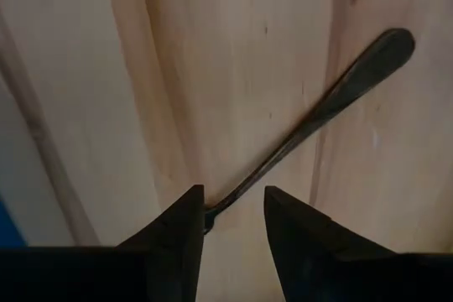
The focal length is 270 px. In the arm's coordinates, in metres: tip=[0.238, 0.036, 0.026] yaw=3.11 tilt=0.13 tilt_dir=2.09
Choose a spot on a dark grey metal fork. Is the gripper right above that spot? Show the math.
Dark grey metal fork: pixel (307, 126)
Going straight down, the gripper lands at: (229, 152)
Offset right in the picture ≈ 0.042 m
Offset up in the picture ≈ 0.014 m
Picture right, in the arm's axes = (cos(yaw), sin(yaw)) = (cos(3.11), sin(3.11)) = (-1.000, 0.032)
Picture up, in the arm's axes = (-sin(yaw), cos(yaw)) = (-0.032, -1.000)
Move = offset right × picture right + offset up × picture up = 0.042 × (-1.000, 0.032) + 0.014 × (-0.032, -1.000) = (-0.042, -0.013) m
Target = tip + move = (0.238, 0.036) + (-0.042, -0.013) = (0.196, 0.023) m
Distance to move = √((-0.042)² + (-0.013)²) = 0.044 m
Lined up (within 0.02 m)? 0.044 ≥ 0.02, so no
